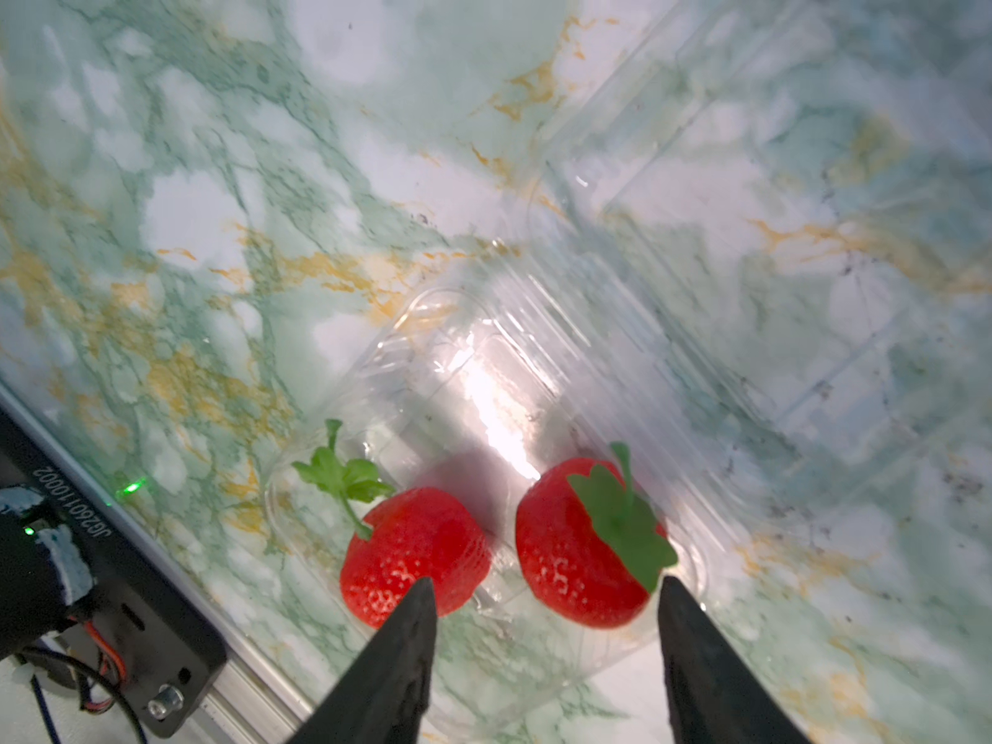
Is the strawberry at (x=596, y=551) leftward or rightward of the gripper? -> right
How far forward must the end effector still travel before its fingertips draw level with the strawberry at (x=596, y=551) (centimeters)? -> 1.4 centimetres
